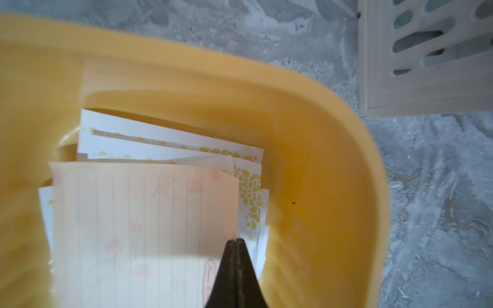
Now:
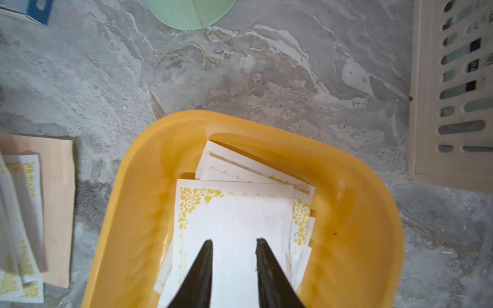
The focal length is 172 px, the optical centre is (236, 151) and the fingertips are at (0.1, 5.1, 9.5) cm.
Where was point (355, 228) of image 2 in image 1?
[318, 192]
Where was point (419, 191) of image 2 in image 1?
[371, 129]
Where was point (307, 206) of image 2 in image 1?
[256, 178]
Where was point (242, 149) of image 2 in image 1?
[148, 115]
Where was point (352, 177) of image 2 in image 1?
[311, 121]
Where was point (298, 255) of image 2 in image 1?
[254, 240]
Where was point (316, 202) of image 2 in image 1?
[267, 170]
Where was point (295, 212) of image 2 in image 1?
[242, 189]
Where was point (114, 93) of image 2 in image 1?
out of view
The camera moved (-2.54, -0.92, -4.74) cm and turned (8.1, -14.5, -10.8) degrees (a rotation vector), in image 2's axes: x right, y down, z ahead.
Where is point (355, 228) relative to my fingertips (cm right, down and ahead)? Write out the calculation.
Match in image 1: (318, 192)
Lens distortion: small, but non-square pixels can throw off triangulation
Depth by eye ~ 11.9 cm
Right of the camera ~ 8.3 cm
Down from the camera ~ 4.9 cm
From the fingertips = (right, down, depth) - fingertips = (8.3, 4.9, 11.9) - (0.1, 5.1, 9.5) = (8.2, -0.2, 2.4) cm
If I closed now, would that point be between the fingertips? no
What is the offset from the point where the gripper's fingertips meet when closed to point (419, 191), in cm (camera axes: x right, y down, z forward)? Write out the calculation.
Match in image 1: (371, 129)
Lens distortion: small
With the camera's turn undone = (371, 129) rotated by (-8.1, 14.5, 10.8) degrees = (462, 189)
Disparity in x = 462 - 419 = 43 px
Pixels from centre = 462 - 236 = 226 px
Depth = (focal length * move right - pixels from centre * move ahead) / disparity = (172 * (-2.54) - 226 * (-4.74)) / 43 = (-436.88 - (-1071.24)) / 43 = 634.36 / 43 = 14.8 cm
Right of the camera ~ 15.8 cm
Down from the camera ~ 3.2 cm
From the fingertips = (right, down, depth) - fingertips = (15.8, 3.2, 14.8) - (0.1, 5.1, 9.5) = (15.7, -1.9, 5.3) cm
If I closed now, would that point be between the fingertips? no
